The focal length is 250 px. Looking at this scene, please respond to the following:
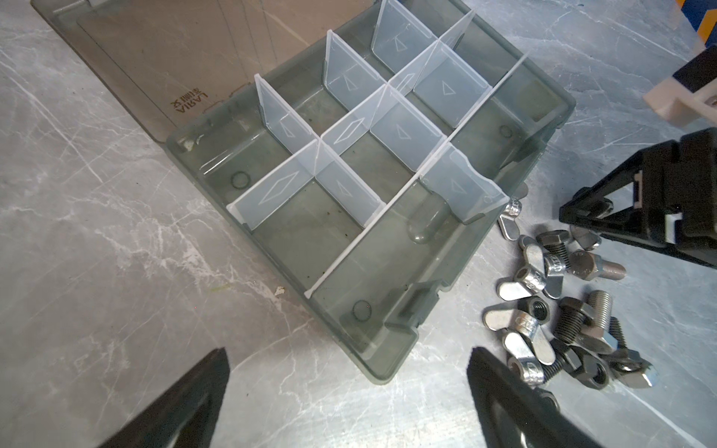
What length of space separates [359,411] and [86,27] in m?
0.384

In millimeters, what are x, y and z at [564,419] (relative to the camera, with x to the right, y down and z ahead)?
(54, 47, 63)

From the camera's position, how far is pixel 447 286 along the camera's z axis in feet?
0.542

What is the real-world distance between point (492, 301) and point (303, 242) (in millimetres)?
172

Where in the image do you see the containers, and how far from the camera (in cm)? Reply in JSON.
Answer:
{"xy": [310, 233], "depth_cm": 20.6}

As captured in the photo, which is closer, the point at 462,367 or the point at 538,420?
the point at 538,420

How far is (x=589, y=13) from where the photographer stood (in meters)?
0.378

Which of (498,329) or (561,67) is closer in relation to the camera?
(498,329)

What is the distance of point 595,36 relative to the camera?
1.194 ft

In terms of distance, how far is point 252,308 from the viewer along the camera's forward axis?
0.186 m

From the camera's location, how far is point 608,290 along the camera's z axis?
244 millimetres

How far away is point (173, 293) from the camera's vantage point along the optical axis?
0.180 meters

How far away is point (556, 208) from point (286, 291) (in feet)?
0.921

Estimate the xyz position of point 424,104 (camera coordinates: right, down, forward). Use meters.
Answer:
(0.080, -0.116, 0.269)

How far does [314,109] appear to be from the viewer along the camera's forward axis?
243mm

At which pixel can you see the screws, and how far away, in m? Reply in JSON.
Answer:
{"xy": [573, 317], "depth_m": 0.213}

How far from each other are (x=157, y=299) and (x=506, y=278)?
0.284 meters

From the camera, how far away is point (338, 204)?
0.709 feet

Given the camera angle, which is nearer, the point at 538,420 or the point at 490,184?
the point at 538,420
